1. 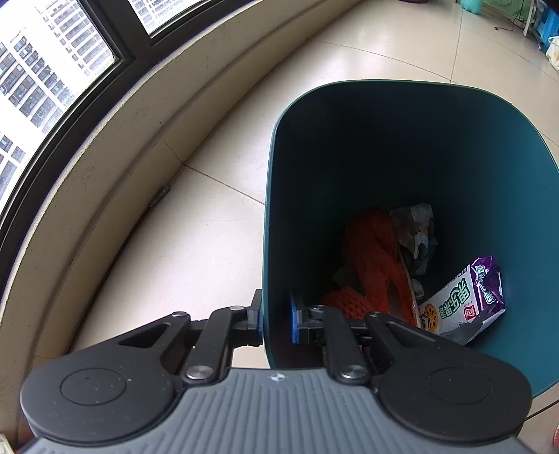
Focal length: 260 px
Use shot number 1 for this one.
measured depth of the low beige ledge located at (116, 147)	377 millimeters
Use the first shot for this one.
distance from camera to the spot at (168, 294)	450 millimeters
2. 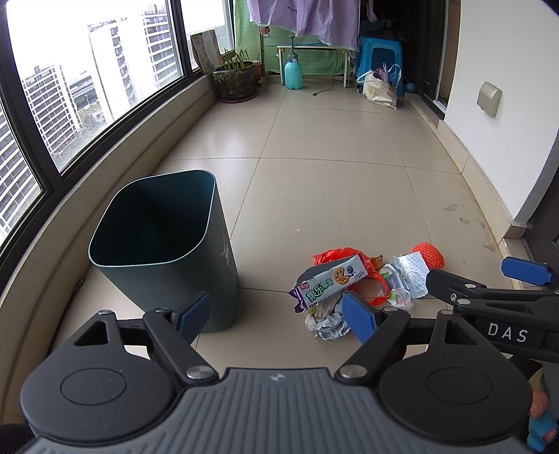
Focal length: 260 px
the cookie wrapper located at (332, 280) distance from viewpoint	510 millimeters
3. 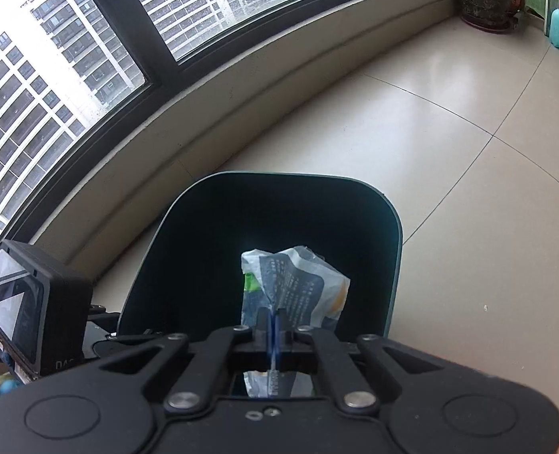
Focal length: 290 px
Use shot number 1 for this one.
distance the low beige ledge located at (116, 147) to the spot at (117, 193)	92 millimeters
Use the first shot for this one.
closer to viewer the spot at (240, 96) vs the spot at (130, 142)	the spot at (130, 142)
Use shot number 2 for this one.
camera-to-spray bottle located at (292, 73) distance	1858 millimeters
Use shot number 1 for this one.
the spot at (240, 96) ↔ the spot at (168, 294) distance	494 millimeters
